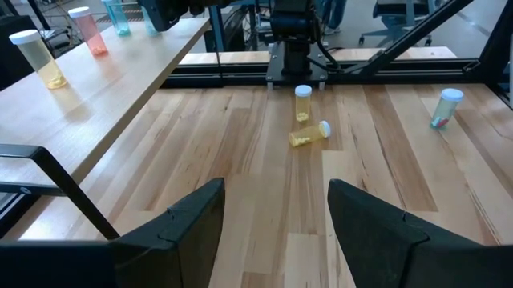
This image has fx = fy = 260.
The yellow bottle seen at (303, 89) sits 33.3 cm from the gripper's fingertips.
The distance between the lens and the cap seen at (451, 94) is 37.1 cm.
The off-center distance of the cap seen at (451, 94) from the gripper centerline is 26.8 cm right.
